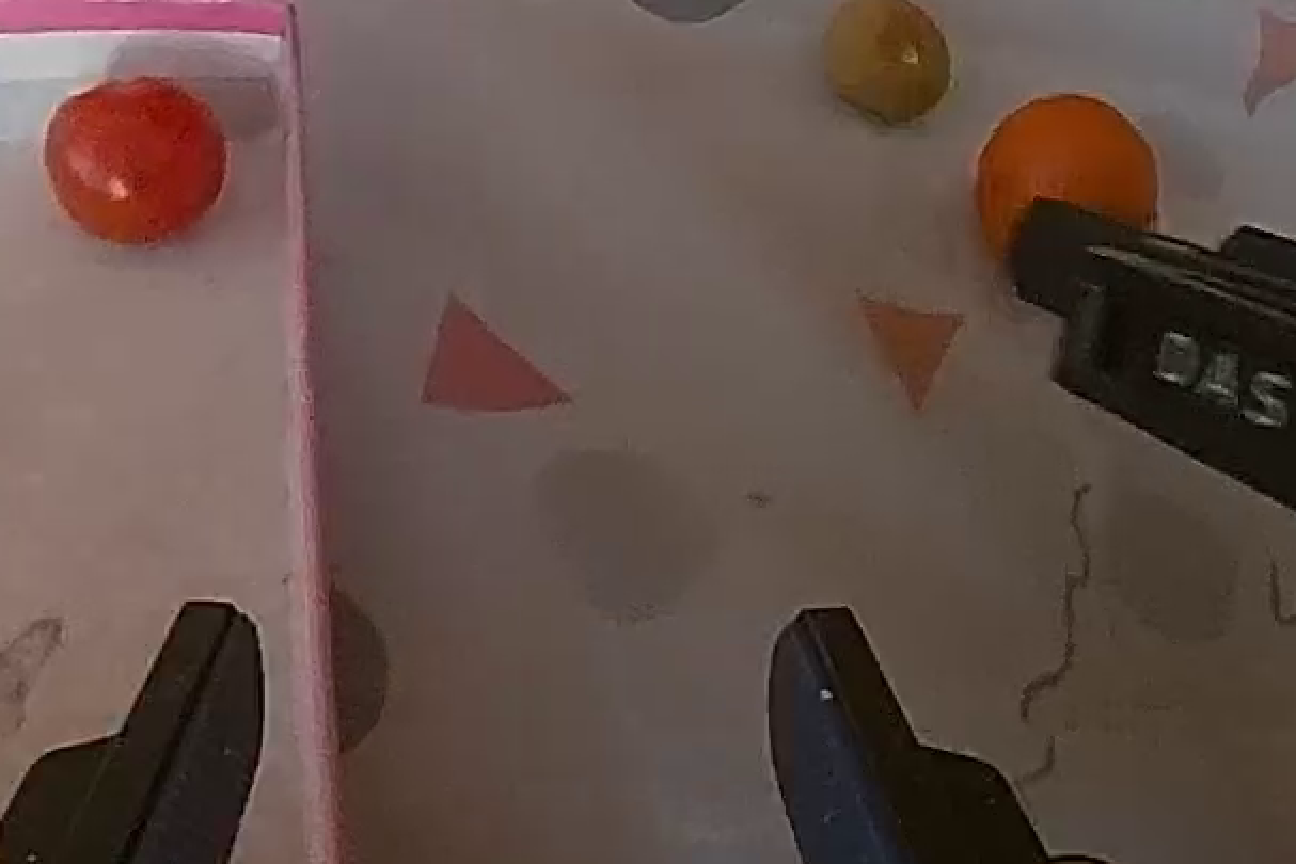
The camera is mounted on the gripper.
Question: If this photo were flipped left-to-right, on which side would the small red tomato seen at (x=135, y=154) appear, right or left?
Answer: right

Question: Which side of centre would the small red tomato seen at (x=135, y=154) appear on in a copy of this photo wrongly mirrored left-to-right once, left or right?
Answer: right

